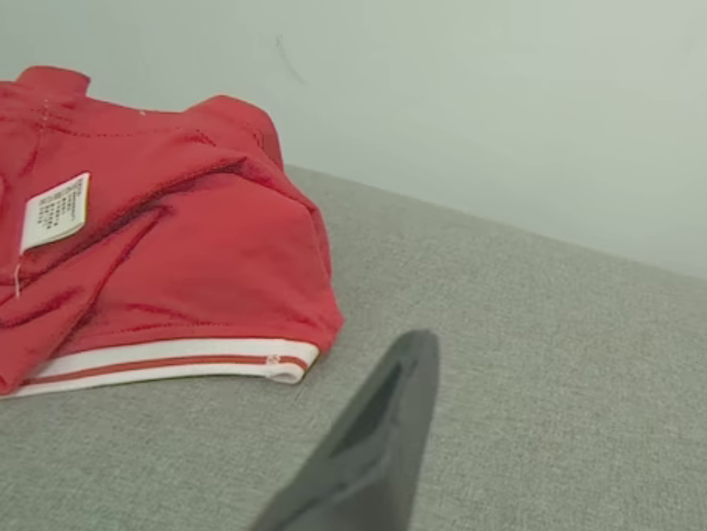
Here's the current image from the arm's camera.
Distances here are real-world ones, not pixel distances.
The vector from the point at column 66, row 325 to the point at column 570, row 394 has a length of 19.6 cm.
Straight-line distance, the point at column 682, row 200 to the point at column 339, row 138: 28.9 cm.
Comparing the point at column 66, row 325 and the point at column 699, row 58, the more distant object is the point at column 699, row 58.
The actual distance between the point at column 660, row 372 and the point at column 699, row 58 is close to 30.4 cm.
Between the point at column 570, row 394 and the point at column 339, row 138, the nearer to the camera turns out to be the point at column 570, row 394.
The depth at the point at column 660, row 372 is 34.4 cm.
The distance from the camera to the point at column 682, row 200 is 58.5 cm.
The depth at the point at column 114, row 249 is 32.0 cm.
